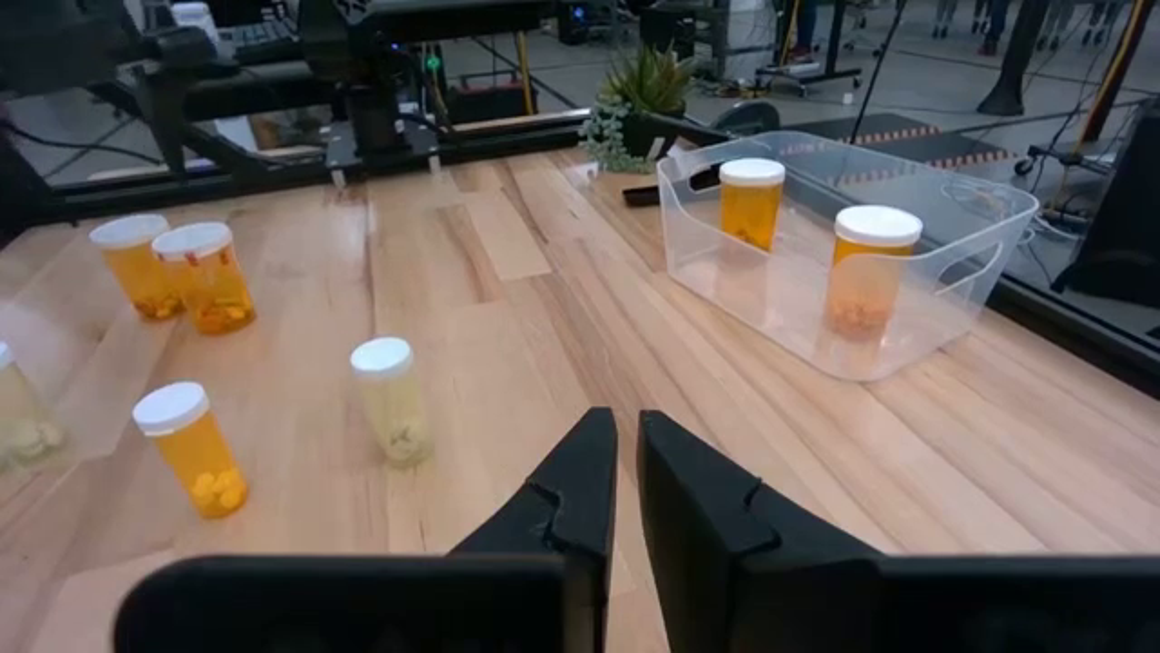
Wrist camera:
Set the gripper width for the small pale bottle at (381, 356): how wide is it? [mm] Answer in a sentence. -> The true width of the small pale bottle at (381, 356) is 26 millimeters.
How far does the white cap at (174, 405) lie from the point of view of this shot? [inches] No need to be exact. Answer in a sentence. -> The camera is separated from the white cap at (174, 405) by 10 inches.
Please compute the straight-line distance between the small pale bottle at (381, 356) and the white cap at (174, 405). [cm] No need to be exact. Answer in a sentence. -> The straight-line distance between the small pale bottle at (381, 356) and the white cap at (174, 405) is 9 centimeters.
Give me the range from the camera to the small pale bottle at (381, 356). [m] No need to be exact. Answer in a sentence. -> The camera sees the small pale bottle at (381, 356) at a depth of 0.27 meters.
